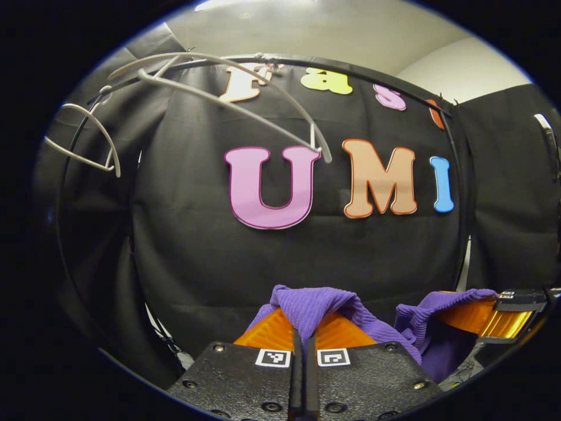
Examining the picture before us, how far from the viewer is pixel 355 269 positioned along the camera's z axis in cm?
55.1

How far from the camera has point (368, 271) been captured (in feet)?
1.80

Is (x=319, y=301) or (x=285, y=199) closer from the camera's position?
(x=319, y=301)

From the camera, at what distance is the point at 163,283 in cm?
49.0

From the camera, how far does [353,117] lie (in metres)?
0.59

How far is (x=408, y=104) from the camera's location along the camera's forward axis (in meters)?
0.61

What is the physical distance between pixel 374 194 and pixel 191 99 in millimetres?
835

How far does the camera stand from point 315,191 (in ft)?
1.87

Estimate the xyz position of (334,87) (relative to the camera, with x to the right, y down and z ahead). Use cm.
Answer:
(20.4, -59.4, 60.3)

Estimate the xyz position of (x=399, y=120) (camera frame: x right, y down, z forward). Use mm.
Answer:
(497, -455, 599)

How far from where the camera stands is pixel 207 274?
1.710ft

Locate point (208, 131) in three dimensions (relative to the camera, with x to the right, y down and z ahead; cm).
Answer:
(-26.7, -32.0, 58.5)

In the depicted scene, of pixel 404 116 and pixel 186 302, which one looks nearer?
pixel 186 302

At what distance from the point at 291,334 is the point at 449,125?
4.013 ft

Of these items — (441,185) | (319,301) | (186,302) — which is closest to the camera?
(319,301)

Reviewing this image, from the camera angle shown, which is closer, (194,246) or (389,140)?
(194,246)

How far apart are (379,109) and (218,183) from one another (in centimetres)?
72.3

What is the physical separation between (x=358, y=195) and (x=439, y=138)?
1.971 feet

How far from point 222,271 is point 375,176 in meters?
0.61

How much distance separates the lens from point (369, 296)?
1.784ft

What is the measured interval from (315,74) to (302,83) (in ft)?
0.35

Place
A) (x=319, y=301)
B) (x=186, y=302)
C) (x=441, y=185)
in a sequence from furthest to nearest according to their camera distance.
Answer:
(x=441, y=185) > (x=186, y=302) > (x=319, y=301)

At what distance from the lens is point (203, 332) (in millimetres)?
485
